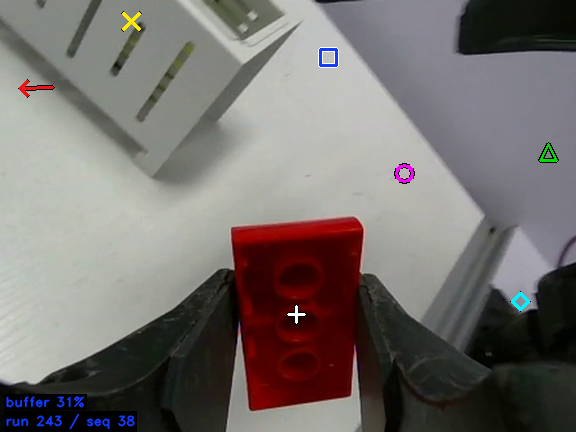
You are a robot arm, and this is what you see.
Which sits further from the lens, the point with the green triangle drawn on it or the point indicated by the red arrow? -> the point with the green triangle drawn on it
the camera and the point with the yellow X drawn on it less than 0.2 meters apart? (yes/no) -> no
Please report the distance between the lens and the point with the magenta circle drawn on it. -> 0.644 meters
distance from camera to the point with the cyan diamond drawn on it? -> 0.656 meters
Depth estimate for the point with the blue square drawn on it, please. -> 0.678 meters
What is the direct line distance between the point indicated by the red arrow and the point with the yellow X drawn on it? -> 0.102 meters
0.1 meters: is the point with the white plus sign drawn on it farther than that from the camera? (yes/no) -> yes
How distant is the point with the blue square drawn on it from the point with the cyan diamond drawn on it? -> 0.412 meters
